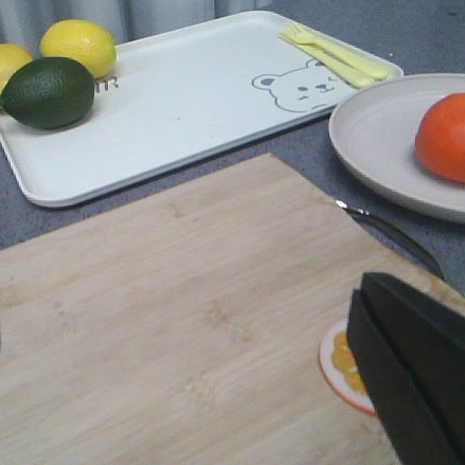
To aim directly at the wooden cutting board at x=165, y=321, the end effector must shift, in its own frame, down.
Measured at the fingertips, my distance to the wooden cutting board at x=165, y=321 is 17.6 cm.
